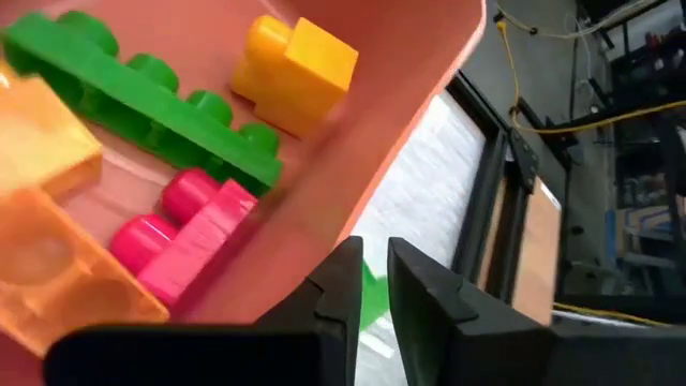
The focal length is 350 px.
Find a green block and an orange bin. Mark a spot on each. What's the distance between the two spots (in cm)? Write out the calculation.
Green block: at (65, 48), depth ≈ 15.3 cm
Orange bin: at (375, 25), depth ≈ 23.0 cm
Offset in the image plane ≈ 15.3 cm
Depth offset = 23.0 − 15.3 = 7.7 cm
Total distance = √(offset in the image plane² + depth offset²) = √(15.3² + 7.7²) = 17.1 cm
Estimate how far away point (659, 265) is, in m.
2.417
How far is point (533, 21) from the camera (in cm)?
306.2
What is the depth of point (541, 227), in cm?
45.0
